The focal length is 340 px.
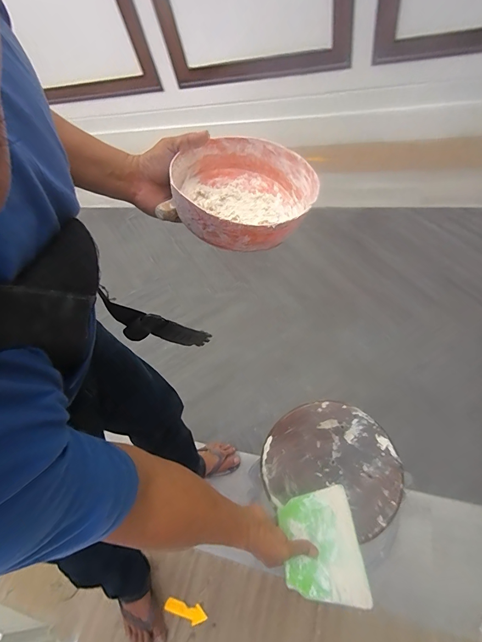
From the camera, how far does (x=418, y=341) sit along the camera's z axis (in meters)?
1.265

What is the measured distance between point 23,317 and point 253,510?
0.487 metres

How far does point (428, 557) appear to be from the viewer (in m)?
0.900

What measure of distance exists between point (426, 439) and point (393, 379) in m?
0.218

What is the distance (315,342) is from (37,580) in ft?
3.905

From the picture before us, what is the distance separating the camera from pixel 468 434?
1049 millimetres

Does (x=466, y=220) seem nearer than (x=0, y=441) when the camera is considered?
No

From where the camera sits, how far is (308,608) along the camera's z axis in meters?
0.891

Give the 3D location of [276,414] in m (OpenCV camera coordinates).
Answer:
(0.129, 0.335, 1.212)

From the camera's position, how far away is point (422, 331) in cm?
128.2

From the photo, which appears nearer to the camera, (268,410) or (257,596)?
(257,596)

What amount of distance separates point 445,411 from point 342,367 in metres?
0.348

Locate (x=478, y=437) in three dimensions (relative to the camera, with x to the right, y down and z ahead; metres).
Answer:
(0.733, 0.359, 1.041)

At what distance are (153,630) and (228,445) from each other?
1.681ft

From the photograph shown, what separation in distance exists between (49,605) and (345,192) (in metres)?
2.039

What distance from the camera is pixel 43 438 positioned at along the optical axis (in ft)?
0.701

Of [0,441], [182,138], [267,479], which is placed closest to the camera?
[0,441]

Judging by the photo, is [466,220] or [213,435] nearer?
[213,435]

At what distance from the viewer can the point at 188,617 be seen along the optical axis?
3.062 ft

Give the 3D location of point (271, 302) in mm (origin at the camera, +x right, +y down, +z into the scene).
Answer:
(134, -81, 1488)

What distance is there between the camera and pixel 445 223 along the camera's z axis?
1.519 m

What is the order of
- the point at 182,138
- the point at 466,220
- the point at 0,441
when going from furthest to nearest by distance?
the point at 466,220 → the point at 182,138 → the point at 0,441

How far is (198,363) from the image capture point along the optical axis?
4.549 ft
